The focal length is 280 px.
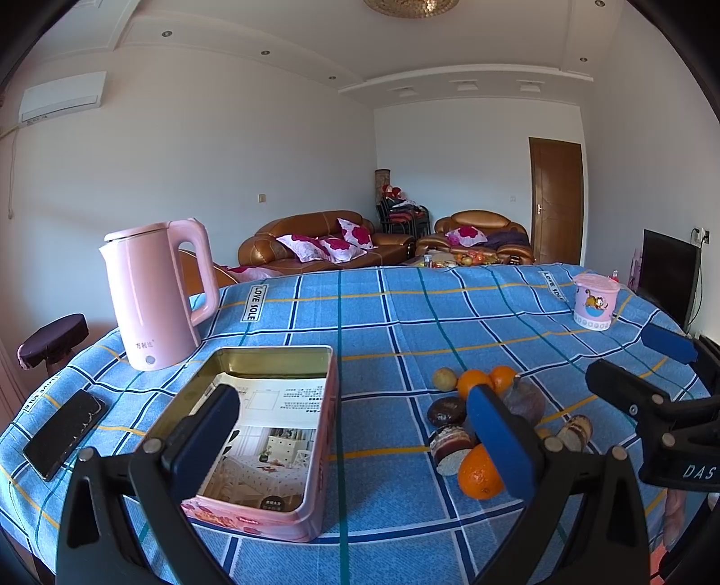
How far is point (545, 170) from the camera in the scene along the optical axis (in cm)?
299.1

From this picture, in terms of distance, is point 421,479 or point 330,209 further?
point 330,209

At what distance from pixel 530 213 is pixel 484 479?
4405 mm

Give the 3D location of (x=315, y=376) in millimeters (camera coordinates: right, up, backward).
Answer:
(-44, -82, -320)

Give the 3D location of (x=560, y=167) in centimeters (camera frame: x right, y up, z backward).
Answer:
(311.7, 210.0, -283.2)

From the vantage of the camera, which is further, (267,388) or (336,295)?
(336,295)

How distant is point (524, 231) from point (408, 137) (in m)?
2.425

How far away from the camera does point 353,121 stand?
3.650 meters

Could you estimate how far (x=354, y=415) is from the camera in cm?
26.0

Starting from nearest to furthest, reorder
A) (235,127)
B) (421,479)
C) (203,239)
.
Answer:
(421,479) < (203,239) < (235,127)

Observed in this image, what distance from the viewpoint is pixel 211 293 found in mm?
394

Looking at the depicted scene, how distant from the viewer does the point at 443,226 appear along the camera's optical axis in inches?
147.10

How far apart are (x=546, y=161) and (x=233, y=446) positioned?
4.679m

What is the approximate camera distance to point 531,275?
1.665 ft

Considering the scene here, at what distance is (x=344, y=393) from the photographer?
0.295m

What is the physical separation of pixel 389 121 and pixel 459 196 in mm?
1831

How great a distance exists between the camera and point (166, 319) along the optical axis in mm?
345
